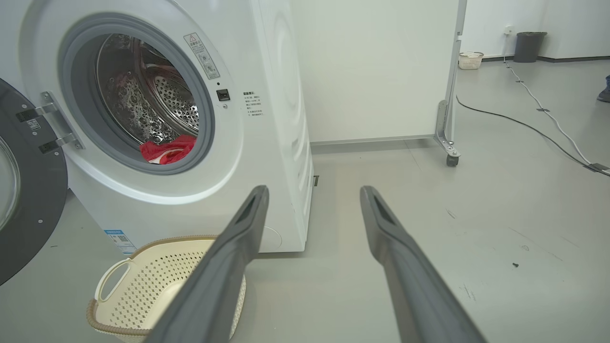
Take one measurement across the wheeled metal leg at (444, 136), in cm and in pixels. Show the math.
Real span ≈ 25.5 cm
Edge pixels: (437, 108), (452, 166)
Span in the image = √((452 − 437)² + (166 − 108)²) = 60 px
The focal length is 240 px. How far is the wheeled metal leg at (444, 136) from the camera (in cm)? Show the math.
Distance = focal length × real span ÷ span in the image = 240 × 25.5 ÷ 60 = 102.0 cm
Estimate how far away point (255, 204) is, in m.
0.100
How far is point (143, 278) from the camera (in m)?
0.582
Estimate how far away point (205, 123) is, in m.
0.481
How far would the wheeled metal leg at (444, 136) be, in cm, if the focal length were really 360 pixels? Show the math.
Distance = focal length × real span ÷ span in the image = 360 × 25.5 ÷ 60 = 153.0 cm
